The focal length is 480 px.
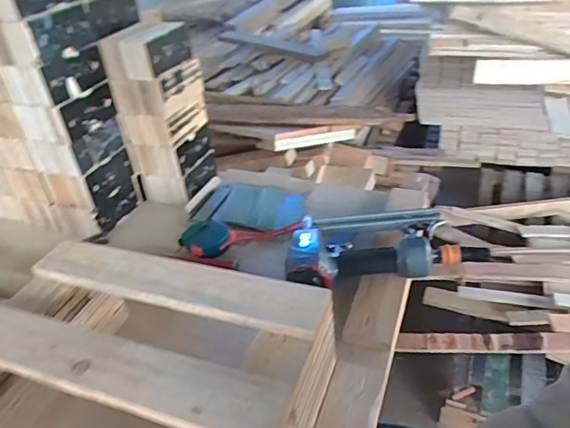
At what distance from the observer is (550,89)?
133.7cm

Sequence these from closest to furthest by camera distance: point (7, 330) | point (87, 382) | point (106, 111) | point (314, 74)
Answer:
point (87, 382), point (7, 330), point (106, 111), point (314, 74)

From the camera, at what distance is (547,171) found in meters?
1.934

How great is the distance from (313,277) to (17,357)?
1.125 ft

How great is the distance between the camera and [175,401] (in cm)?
39.8

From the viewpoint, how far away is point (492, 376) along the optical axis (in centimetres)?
108.9

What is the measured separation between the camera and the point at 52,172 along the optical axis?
78.4 cm

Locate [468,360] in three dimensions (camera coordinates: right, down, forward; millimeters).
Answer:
(442, 352, 1149)

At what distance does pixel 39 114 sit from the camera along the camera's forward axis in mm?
716

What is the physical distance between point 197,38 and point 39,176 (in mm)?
2192

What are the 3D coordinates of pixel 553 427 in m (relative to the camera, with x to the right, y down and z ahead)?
(0.180, 0.142, 0.318)

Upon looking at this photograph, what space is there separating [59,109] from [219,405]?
0.515m

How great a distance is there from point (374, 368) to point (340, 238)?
0.229 meters

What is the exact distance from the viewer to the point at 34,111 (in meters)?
0.716

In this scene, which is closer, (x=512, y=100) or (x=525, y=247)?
(x=525, y=247)

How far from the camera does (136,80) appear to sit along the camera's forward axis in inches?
30.10

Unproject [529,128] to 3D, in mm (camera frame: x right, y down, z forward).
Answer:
(956, -333, 1865)

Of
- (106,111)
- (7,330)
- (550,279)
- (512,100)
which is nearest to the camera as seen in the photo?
(7,330)

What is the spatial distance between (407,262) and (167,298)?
32.1 centimetres

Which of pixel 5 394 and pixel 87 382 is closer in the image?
pixel 87 382

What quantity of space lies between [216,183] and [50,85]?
33.6cm

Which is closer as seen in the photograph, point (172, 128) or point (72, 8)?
point (72, 8)

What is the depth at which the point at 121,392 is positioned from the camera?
16.27 inches
